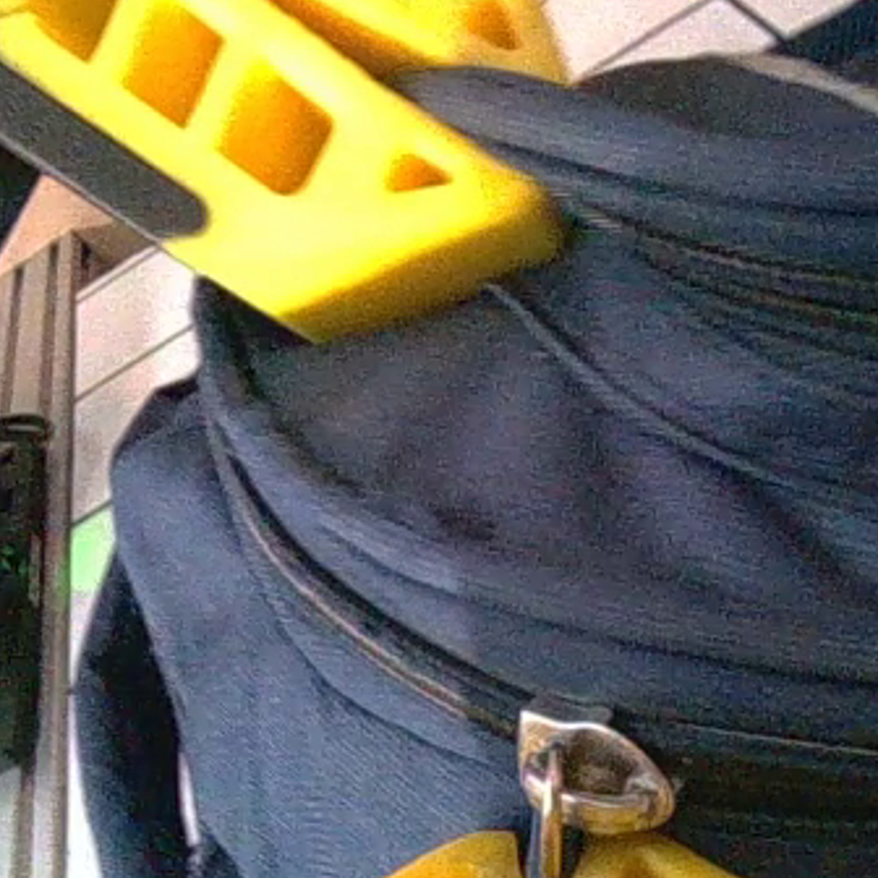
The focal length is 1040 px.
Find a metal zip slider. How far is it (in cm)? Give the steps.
Position in the image: (586, 780)
Opposite edges: (532, 824), (673, 813)
Apparent size = √((673 − 532)² + (824 − 813)²) = 141 px
Physical size ≈ 1.2 cm
Depth = focal length × physical size / apparent size = 1040 × 1.2 / 141 = 8.9 cm
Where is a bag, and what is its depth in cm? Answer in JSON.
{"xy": [861, 474], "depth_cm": 8.9}
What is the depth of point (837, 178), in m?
0.079
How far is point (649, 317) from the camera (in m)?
0.098
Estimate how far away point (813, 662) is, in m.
0.084
